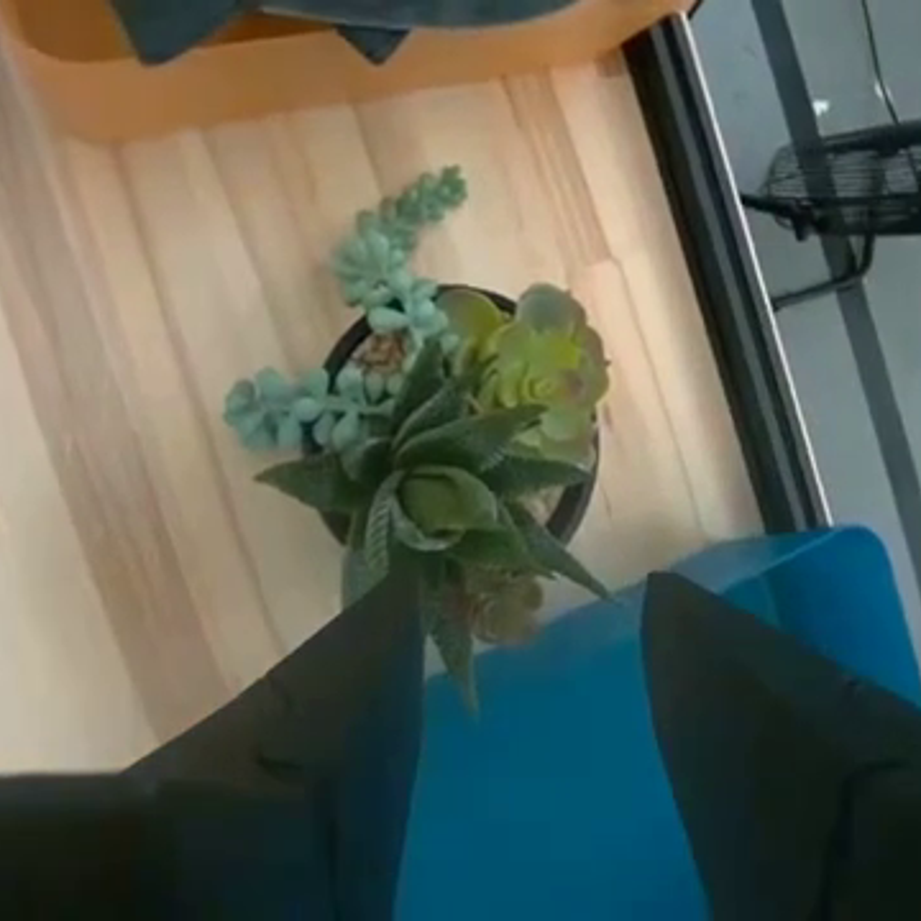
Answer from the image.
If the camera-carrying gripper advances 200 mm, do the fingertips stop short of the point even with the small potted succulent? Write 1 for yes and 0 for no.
0
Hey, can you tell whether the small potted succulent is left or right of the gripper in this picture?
Left
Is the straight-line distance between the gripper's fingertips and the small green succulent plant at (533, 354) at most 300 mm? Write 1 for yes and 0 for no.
1
